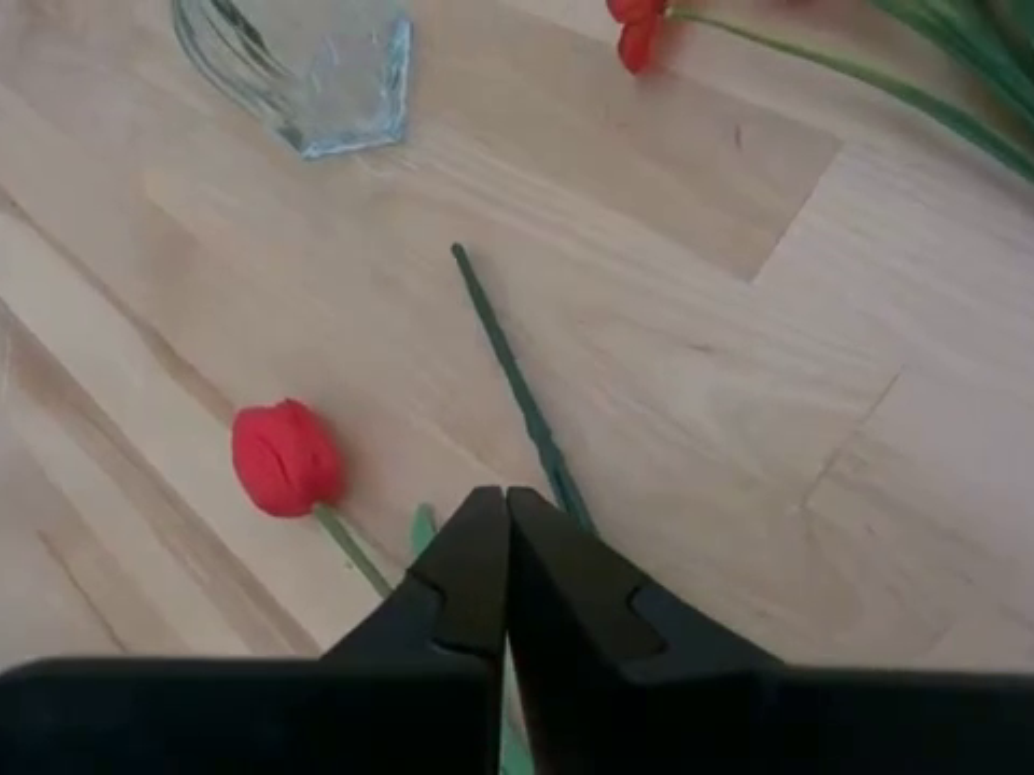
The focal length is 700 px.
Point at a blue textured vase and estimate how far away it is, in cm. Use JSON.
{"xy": [306, 57], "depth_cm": 29.2}
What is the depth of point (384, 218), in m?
0.266
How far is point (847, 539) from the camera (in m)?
0.187
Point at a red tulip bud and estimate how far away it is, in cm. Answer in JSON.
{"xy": [289, 461], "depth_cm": 24.2}
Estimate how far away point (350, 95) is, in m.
0.279
